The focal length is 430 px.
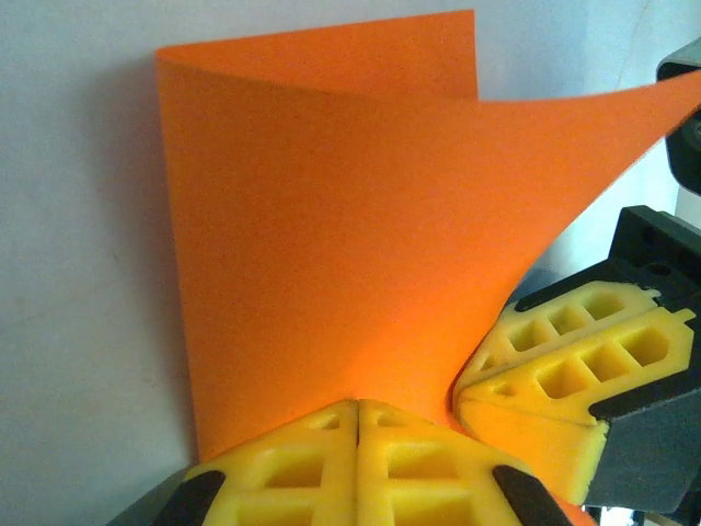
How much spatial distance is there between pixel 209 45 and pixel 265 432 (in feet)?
0.21

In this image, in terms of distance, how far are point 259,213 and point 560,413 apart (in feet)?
0.30

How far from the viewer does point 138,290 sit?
0.189ft

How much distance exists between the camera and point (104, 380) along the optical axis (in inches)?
2.22

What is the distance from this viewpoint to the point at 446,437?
7.2cm

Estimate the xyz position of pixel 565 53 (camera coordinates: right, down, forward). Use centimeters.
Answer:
(7.8, -7.6, 15.5)

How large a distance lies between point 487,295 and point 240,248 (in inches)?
3.27

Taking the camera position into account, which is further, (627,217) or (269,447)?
(627,217)

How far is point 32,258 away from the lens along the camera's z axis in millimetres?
48

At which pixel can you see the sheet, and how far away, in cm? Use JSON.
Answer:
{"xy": [330, 252], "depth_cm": 7.5}

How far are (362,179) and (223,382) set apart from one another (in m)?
0.04

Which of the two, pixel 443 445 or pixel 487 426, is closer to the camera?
pixel 443 445

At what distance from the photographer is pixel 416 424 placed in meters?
0.08

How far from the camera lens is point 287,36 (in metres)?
0.07

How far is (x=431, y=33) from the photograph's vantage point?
9.3 centimetres

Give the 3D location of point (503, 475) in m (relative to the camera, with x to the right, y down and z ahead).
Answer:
(0.022, 0.030, 0.061)

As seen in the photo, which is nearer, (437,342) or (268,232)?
(268,232)

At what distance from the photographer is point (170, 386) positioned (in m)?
0.06
